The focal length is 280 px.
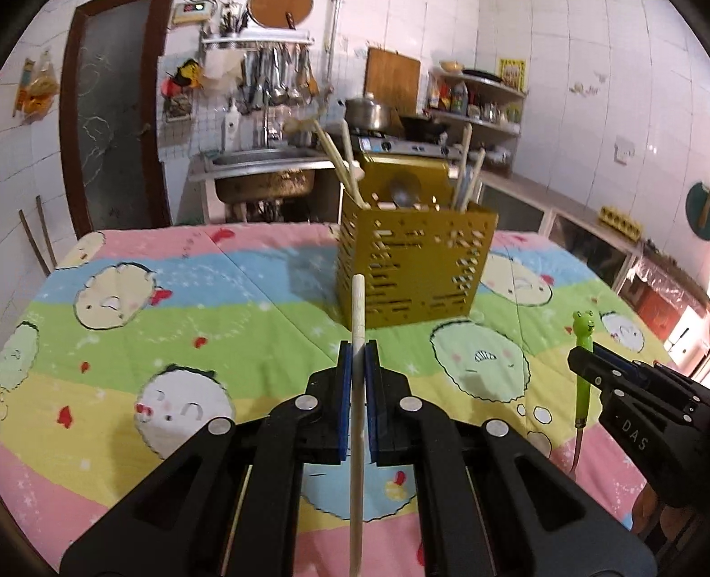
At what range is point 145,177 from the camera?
1.088 metres

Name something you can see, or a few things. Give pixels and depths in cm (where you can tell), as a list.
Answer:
- ochre perforated utensil holder (416, 265): 26.0 cm
- single pale chopstick (357, 310): 14.2 cm
- tabletop (177, 310): 27.0 cm
- dark-framed door (118, 129)
- steel sink (263, 174): 98.3 cm

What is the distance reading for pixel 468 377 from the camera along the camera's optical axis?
24.1 centimetres

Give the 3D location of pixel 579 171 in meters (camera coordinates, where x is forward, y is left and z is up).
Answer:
(1.295, -1.517, 0.775)

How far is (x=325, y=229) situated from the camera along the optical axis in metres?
0.446

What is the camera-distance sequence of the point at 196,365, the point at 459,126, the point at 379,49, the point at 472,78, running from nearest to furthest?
1. the point at 196,365
2. the point at 379,49
3. the point at 472,78
4. the point at 459,126

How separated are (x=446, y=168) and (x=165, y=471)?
13.63 inches

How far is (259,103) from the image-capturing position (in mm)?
1116

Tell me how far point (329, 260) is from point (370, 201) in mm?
117

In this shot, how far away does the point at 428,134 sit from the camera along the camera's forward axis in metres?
1.368

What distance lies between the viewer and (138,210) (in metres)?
1.156

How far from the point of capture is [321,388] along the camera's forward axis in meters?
0.087

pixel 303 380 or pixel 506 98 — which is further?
pixel 506 98

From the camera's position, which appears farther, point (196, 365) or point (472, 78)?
point (472, 78)

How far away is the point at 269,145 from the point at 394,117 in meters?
0.814

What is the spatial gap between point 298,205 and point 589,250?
1.754 meters

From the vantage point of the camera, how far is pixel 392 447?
6.4cm

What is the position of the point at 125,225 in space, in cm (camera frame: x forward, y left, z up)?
(115.0, 129.9, 34.5)
